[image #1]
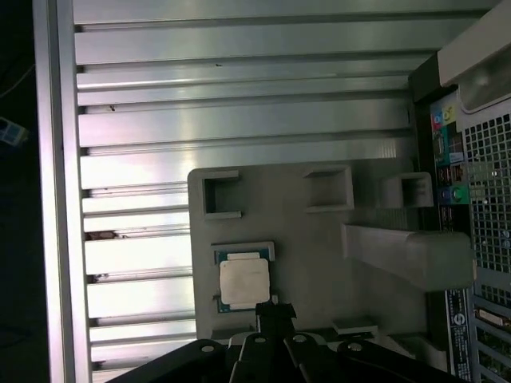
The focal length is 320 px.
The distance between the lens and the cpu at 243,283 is 10.9 in.
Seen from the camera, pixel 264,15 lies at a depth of 12.2 in.
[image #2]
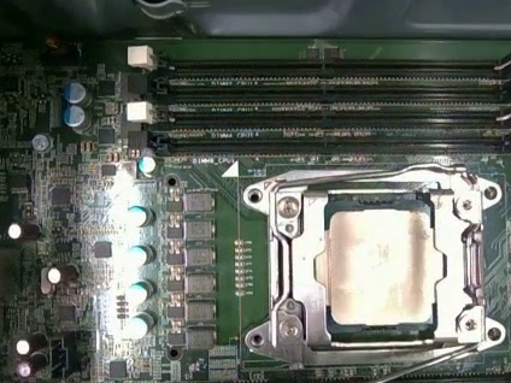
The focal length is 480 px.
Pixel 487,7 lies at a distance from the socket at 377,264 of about 4.0 in.
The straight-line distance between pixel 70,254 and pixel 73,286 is 0.5 in.
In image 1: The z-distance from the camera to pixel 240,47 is 12.1 in.
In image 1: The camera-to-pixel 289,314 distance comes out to 5.8 in.
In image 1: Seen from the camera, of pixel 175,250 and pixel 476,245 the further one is pixel 175,250.
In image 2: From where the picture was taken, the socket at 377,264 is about 7.1 in away.
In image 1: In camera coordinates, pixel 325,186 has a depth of 11.7 in.
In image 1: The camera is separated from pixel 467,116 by 9.8 in.
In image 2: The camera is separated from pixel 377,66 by 7.6 in.
